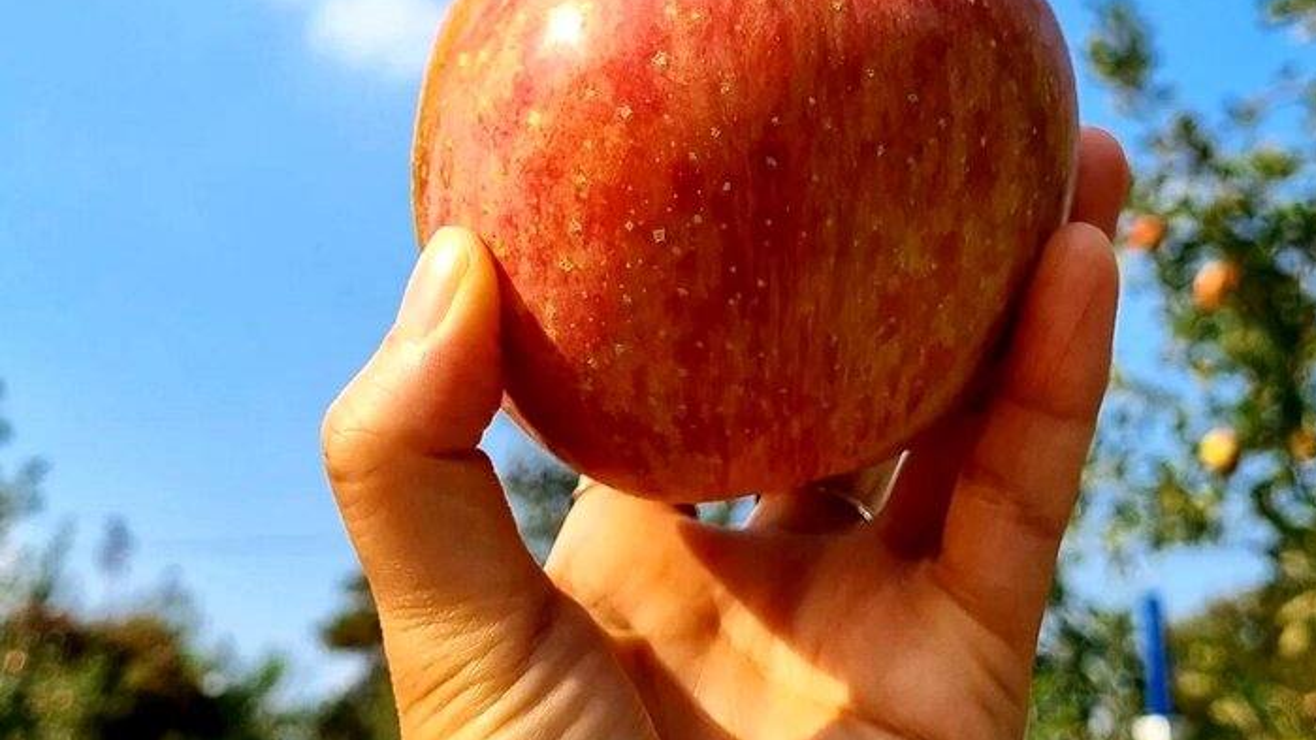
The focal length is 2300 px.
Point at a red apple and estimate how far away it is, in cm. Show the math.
Position in the image: (742, 174)
Edges: (415, 196), (1075, 145)
Size in pixels = √((1075 - 415)² + (196 - 145)²) = 662 px
True size ≈ 9.0 cm
Distance = focal length · true size / size in pixels = 2300 · 9.0 / 662 = 31.3 cm
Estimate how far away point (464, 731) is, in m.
0.308
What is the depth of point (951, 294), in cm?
31.8
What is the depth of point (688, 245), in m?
0.308
